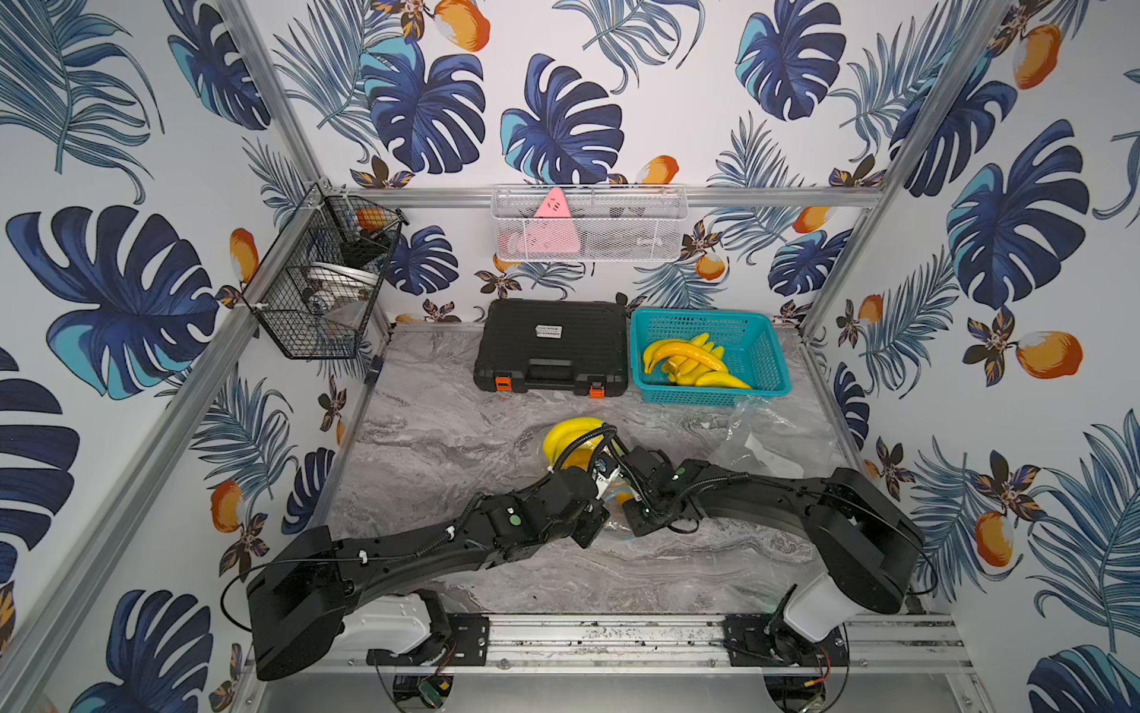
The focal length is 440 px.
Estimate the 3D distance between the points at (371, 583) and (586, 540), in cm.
34.9
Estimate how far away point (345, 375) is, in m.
1.087
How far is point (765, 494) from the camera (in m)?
0.542
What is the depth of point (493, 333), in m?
1.127
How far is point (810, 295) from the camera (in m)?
1.200
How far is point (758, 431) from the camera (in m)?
1.041
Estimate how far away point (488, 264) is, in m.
1.131
